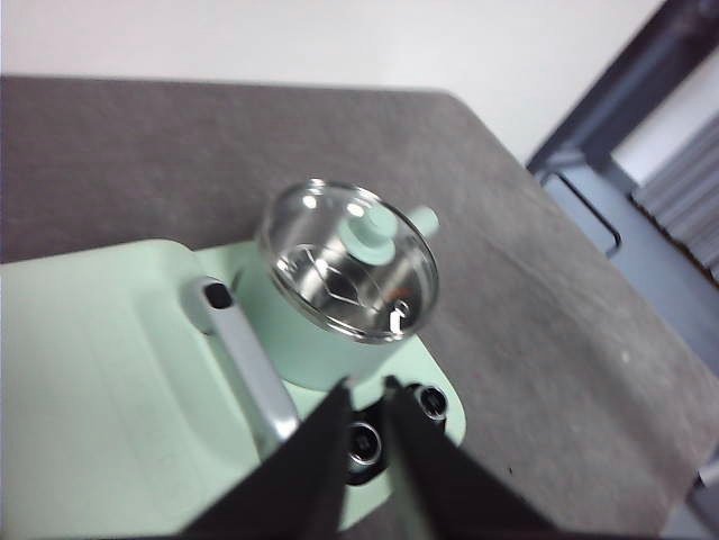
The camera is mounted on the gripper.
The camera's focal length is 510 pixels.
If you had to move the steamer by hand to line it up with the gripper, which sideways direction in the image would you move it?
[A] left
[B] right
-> B
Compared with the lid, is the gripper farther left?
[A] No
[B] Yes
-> A
